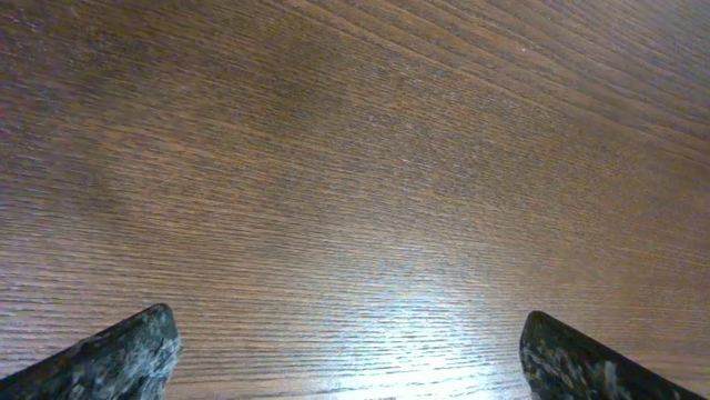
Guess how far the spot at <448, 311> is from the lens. 173 mm from the camera.
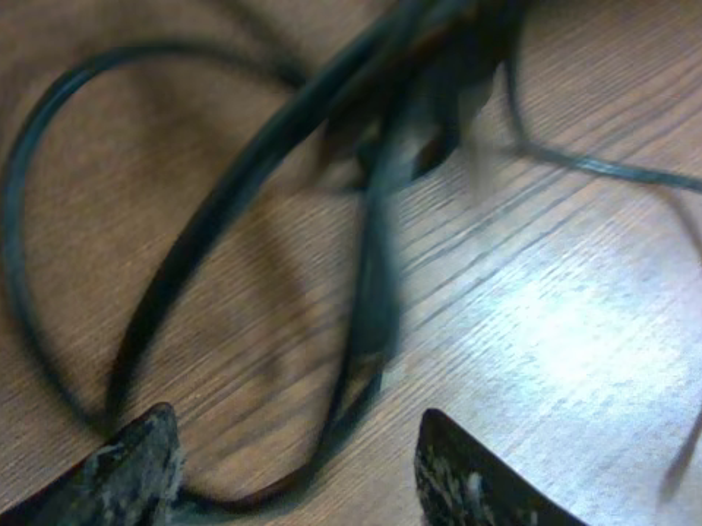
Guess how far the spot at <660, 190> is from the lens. 253 mm from the camera.
